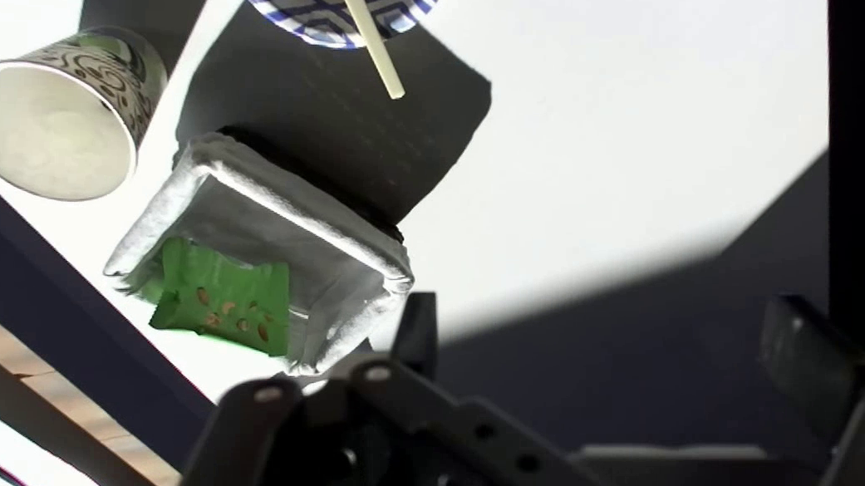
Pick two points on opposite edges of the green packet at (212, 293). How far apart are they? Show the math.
Real span ≈ 9.9 cm
Opposite edges: (162, 281), (289, 312)
Apparent span = sqrt((289 - 162)^2 + (312 - 281)^2) = 131 px
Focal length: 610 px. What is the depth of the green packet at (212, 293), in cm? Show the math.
Depth = focal length * real span / apparent span = 610 * 9.9 / 131 = 46.1 cm
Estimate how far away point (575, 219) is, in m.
0.55
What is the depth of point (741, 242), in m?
0.58
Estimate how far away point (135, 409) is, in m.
1.15
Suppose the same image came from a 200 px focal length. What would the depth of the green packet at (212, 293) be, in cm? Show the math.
Depth = focal length * real span / apparent span = 200 * 9.9 / 131 = 15.1 cm
